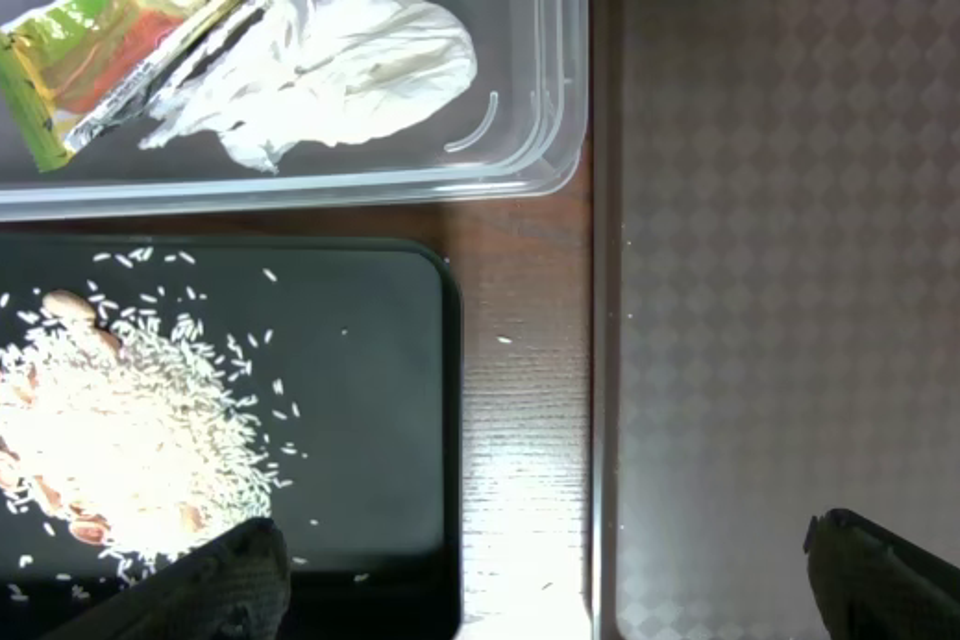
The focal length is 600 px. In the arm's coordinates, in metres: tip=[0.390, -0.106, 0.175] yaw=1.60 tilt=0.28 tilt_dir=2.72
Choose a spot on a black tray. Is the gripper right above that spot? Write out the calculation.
Black tray: at (359, 307)
Spot straight below the gripper: (490, 326)
Offset right in the picture ≈ -0.057 m
Offset up in the picture ≈ 0.009 m
Picture right, in the arm's axes = (cos(yaw), sin(yaw)) = (cos(1.60), sin(1.60)) = (-0.029, 1.000)
Picture up, in the arm's axes = (-sin(yaw), cos(yaw)) = (-1.000, -0.029)
Move = offset right · picture right + offset up · picture up = -0.057 · (-0.029, 1.000) + 0.009 · (-1.000, -0.029) = (-0.007, -0.057) m
Goal = tip + move = (0.390, -0.106) + (-0.007, -0.057) = (0.383, -0.163) m
Length of the move = √((-0.007)² + (-0.057)²) = 0.057 m
Lined up (within 0.02 m)? 0.057 ≥ 0.02, so no
